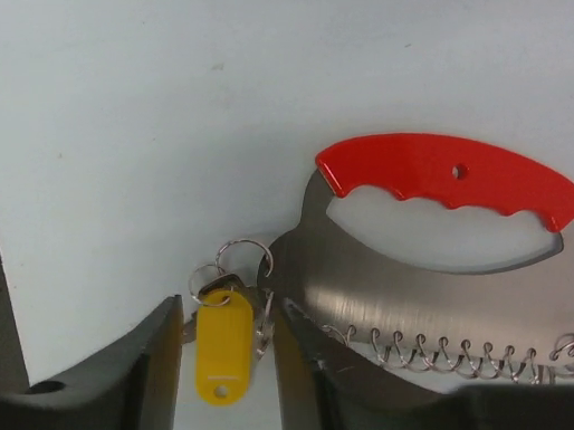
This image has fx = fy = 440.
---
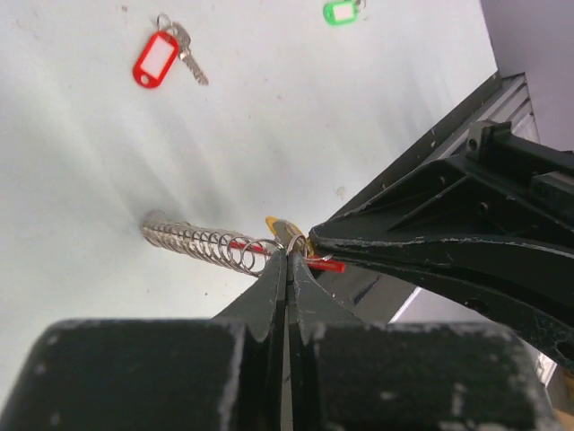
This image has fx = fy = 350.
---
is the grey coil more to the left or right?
left

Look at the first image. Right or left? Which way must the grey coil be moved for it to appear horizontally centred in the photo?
left

